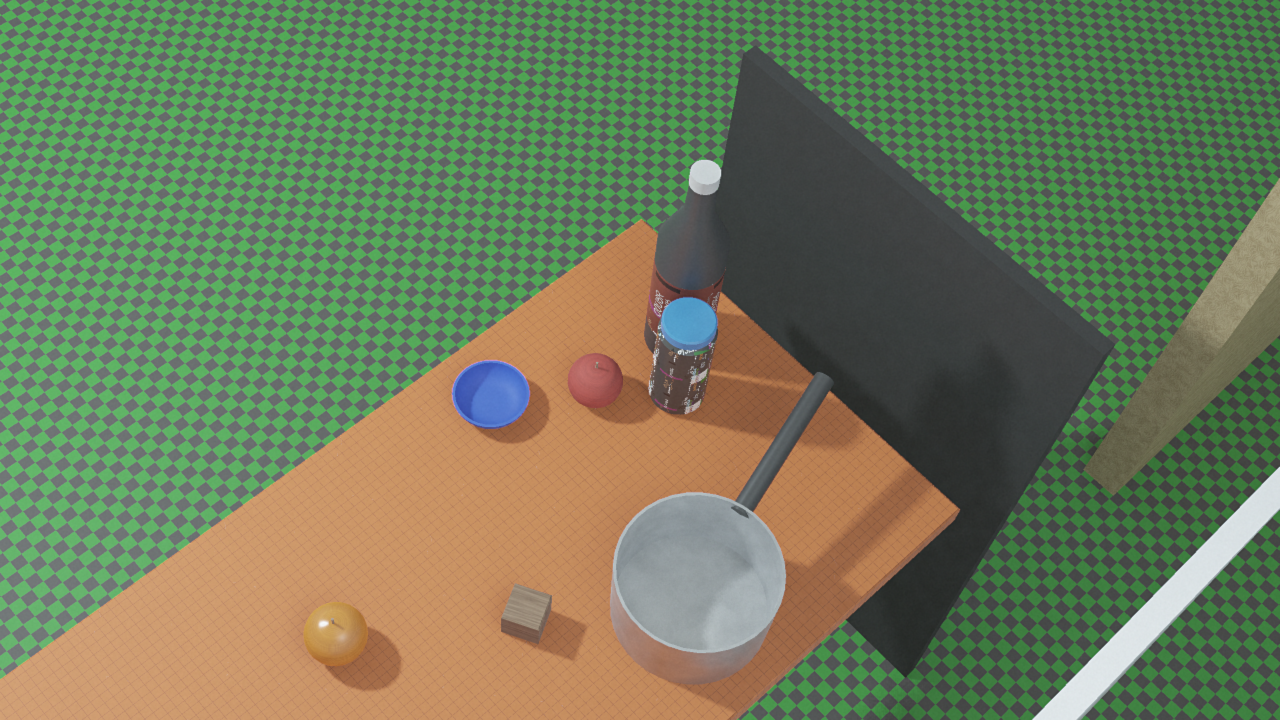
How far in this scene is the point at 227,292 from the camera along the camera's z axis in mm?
2730

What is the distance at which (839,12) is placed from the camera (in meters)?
3.164

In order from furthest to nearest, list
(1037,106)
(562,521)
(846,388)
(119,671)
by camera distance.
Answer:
(1037,106) > (846,388) > (562,521) > (119,671)

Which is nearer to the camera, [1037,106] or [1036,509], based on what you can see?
[1036,509]

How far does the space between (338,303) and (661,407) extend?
1118 mm

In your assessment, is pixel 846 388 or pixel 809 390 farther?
pixel 846 388

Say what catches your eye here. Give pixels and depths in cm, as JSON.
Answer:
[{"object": "jar", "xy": [683, 355], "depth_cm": 166.1}, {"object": "pot", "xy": [705, 571], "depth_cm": 167.5}]

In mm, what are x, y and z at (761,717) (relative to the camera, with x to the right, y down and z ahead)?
(182, 535, 2413)

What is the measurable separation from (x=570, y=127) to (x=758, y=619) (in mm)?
1508

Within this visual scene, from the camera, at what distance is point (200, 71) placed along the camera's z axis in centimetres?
297.2

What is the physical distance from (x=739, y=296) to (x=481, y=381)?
508mm

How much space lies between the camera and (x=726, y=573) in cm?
167.6

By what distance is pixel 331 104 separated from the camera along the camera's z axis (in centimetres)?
295.4

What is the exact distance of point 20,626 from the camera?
2403 millimetres

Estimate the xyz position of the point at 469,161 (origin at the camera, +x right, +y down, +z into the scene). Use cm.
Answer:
(-30.8, -35.8, 291.0)

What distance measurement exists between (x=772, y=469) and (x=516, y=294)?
3.972 ft

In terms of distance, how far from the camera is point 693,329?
5.426ft

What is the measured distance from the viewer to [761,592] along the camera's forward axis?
1.668 metres
